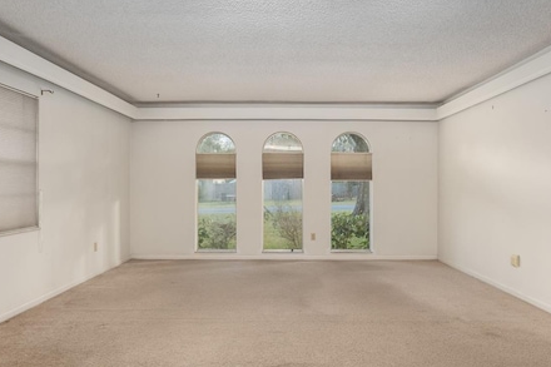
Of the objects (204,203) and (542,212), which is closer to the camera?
(542,212)

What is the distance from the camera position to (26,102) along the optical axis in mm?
4125

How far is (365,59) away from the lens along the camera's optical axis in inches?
170

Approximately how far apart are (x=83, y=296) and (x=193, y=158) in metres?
3.08

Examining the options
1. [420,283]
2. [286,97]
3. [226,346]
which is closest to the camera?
[226,346]

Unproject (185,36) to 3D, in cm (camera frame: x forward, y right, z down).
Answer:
(370, -88, -145)

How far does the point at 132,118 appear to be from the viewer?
22.0ft

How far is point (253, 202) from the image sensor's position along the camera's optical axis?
6812 mm

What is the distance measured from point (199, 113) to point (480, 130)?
4.55m

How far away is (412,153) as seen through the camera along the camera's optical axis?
6.79 m

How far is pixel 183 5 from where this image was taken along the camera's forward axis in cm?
305

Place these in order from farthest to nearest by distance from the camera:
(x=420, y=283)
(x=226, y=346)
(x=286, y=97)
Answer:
1. (x=286, y=97)
2. (x=420, y=283)
3. (x=226, y=346)

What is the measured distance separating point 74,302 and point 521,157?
5.49 meters

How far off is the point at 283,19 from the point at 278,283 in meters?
3.35

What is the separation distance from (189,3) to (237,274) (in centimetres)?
382

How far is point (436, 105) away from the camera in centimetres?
667

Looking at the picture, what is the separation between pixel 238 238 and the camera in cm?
682

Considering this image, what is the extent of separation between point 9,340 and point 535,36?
5.61 metres

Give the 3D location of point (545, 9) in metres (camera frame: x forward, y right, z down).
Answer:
(3.07, 2.25, -1.45)

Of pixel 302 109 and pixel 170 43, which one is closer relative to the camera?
pixel 170 43

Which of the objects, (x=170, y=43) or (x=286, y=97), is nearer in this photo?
(x=170, y=43)

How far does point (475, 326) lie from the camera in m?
3.43

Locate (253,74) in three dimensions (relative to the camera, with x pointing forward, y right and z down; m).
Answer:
(4.96, -0.29, -1.45)
